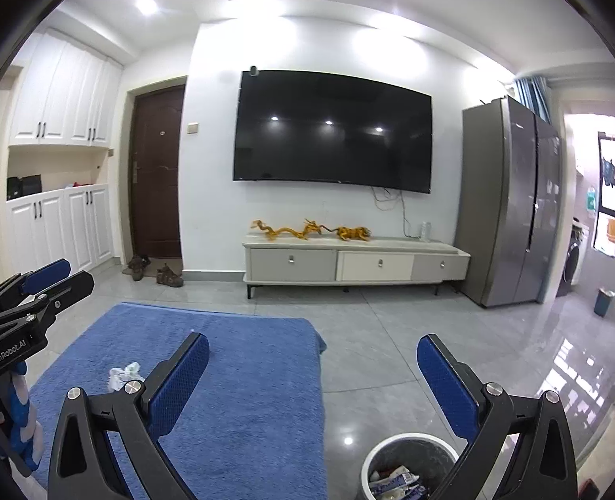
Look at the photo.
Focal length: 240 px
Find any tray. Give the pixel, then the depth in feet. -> not in frame
